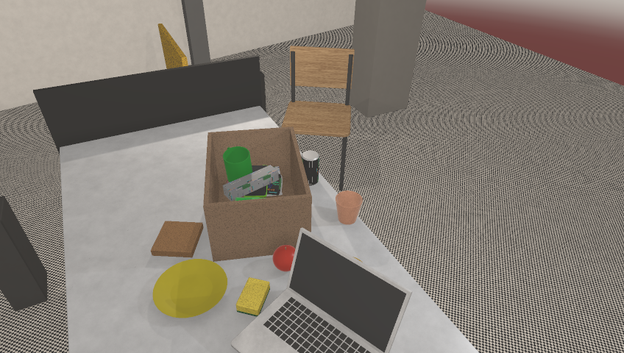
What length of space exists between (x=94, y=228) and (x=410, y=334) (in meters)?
1.04

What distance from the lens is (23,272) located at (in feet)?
6.25

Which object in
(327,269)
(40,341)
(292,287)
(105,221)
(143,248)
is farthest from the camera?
(40,341)

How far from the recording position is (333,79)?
275.3 centimetres

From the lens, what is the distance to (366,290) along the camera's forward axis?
0.99 m

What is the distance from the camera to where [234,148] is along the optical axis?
51.10 inches

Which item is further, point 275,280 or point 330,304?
point 275,280

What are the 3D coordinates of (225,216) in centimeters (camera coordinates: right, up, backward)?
(-24.2, -11.2, -114.0)

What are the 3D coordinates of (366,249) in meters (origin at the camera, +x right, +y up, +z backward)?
(0.171, -0.232, -1.291)

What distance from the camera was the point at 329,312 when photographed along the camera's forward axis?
3.518 feet

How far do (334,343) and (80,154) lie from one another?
131.7cm

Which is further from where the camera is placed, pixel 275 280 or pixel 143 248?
pixel 143 248

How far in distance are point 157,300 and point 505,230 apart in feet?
7.10

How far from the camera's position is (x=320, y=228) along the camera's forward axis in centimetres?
136.4

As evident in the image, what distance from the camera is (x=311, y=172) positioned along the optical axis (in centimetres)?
150.7

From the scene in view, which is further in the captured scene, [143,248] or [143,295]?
[143,248]

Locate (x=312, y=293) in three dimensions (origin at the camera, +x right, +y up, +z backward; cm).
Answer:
(0.1, -31.3, -109.5)

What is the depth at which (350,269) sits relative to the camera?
39.54 inches

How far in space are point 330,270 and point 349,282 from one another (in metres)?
0.06

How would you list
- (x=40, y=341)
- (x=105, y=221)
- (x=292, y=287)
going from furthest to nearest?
(x=40, y=341)
(x=105, y=221)
(x=292, y=287)

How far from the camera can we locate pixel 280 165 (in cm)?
154.3

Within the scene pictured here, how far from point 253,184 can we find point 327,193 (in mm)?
356

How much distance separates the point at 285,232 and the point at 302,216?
0.254 ft
